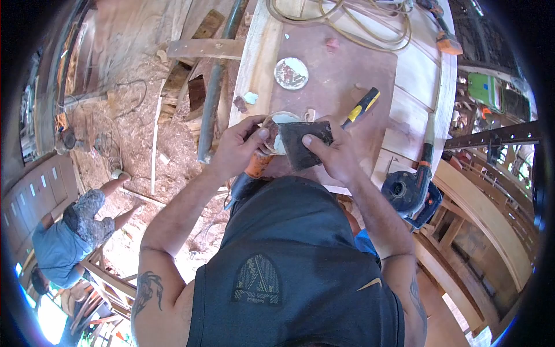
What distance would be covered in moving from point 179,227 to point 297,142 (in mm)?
288

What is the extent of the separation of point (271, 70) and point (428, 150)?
510 mm

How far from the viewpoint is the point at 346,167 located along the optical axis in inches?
11.50

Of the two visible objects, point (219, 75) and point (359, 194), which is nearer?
point (359, 194)

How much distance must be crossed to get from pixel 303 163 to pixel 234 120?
0.21 m

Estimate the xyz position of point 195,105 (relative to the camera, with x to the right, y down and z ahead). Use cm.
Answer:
(-40.6, -40.0, 80.0)

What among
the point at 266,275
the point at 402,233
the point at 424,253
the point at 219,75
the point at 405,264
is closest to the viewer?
the point at 266,275

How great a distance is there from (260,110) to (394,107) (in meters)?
0.41

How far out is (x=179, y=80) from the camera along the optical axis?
1.931 ft

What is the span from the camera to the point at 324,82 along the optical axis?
0.39 m

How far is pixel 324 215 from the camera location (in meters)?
0.29

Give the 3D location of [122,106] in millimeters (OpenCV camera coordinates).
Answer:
(-1392, -704, 1076)

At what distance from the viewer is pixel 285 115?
0.32m

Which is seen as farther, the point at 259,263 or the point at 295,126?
the point at 295,126

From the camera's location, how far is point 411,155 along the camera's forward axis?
19.58 inches

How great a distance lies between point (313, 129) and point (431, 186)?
0.46m

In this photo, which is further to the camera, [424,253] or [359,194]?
[424,253]

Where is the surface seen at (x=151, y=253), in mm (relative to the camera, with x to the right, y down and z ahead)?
(-231, 132, 257)

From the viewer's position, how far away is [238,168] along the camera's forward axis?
1.043ft

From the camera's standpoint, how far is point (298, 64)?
0.37 meters

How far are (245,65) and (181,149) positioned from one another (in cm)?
115.5

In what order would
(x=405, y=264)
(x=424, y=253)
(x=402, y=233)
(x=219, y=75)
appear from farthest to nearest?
(x=424, y=253) → (x=219, y=75) → (x=402, y=233) → (x=405, y=264)

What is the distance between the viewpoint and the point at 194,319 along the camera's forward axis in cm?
13.4
